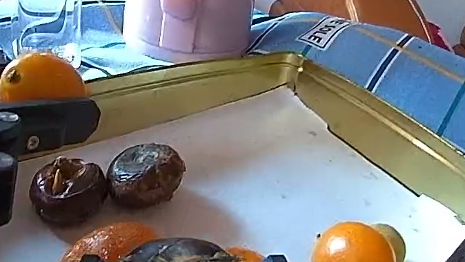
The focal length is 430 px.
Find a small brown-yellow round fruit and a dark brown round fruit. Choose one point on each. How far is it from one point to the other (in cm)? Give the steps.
Small brown-yellow round fruit: at (35, 75), depth ≈ 15.2 cm
Dark brown round fruit: at (146, 175), depth ≈ 20.9 cm
Offset across the image ≈ 5.5 cm
Depth offset = 20.9 - 15.2 = 5.7 cm
Straight-line distance = √(offset across the image² + depth offset²) = √(5.5² + 5.7²) = 7.9 cm
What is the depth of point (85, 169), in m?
0.205
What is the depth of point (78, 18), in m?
0.357
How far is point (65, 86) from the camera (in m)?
0.161
